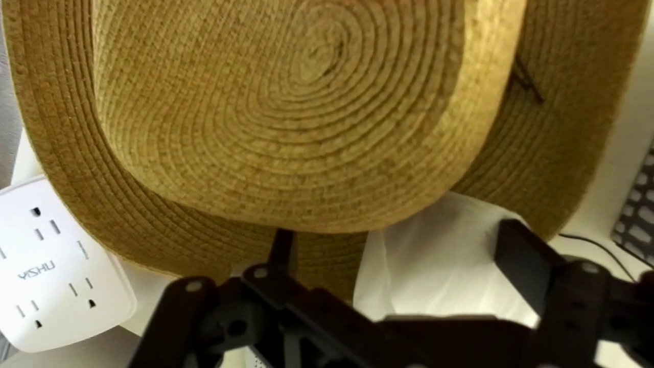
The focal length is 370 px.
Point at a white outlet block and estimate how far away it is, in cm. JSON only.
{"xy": [56, 286], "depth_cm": 22.5}
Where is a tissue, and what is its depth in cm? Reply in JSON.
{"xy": [440, 260], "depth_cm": 15.0}
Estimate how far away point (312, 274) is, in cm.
17.8
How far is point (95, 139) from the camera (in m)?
0.205
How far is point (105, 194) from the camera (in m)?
0.200
